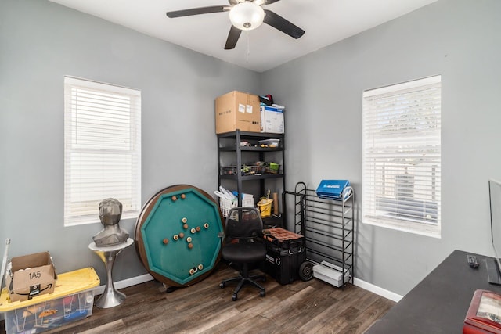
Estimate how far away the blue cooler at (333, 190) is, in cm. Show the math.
Endpoints: (315, 190), (351, 190)
True span ≈ 39.5 cm
Apparent span = 351 − 315 = 36 px
Focal length ≈ 250 px
Depth = focal length × true span ÷ apparent span = 250 × 39.5 ÷ 36 = 274.3 cm
